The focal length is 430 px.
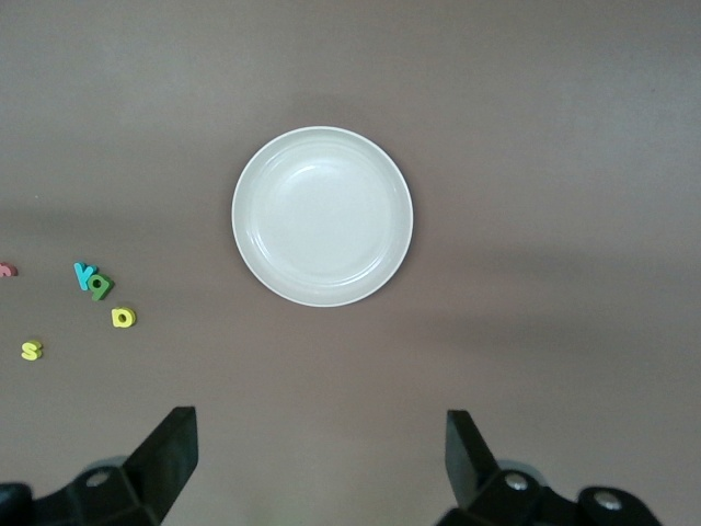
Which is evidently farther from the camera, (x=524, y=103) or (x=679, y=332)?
(x=679, y=332)

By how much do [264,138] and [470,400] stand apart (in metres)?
0.404

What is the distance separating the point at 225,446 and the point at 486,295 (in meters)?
0.402

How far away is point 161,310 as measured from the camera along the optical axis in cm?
52.7

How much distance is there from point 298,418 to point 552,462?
0.341m

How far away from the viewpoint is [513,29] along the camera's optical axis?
16.87 inches

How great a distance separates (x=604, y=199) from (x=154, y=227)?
0.515 m

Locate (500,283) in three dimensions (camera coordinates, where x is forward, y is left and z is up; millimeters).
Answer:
(497, -172, -22)

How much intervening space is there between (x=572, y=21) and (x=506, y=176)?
0.537 ft

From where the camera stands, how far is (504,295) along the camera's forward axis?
500mm

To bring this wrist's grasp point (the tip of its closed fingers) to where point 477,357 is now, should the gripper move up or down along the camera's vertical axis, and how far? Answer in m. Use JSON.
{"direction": "down", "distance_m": 0.055}

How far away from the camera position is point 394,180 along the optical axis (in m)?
0.454

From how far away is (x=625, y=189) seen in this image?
463 millimetres

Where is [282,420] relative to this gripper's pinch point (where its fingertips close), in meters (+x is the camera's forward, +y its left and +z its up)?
(0.396, 0.084, -0.146)

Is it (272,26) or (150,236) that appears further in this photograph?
(150,236)

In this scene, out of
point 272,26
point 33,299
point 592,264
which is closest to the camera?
point 272,26

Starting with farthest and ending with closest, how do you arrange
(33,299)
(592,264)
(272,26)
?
(33,299), (592,264), (272,26)

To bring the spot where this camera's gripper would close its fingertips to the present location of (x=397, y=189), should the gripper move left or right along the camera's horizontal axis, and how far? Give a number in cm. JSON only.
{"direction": "right", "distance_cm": 5.8}

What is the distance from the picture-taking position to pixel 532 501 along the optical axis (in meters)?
0.098

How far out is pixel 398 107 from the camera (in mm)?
453

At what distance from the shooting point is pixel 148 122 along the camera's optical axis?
468 mm

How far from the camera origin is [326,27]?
43.5 cm

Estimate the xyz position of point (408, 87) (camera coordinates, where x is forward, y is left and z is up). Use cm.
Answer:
(44.7, -5.8, 18.8)

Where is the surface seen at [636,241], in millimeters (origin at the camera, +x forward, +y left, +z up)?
(477, -322, 26)

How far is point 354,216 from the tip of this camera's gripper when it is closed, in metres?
0.336

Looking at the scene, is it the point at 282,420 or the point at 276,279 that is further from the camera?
the point at 282,420

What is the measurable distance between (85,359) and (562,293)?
1.987 ft
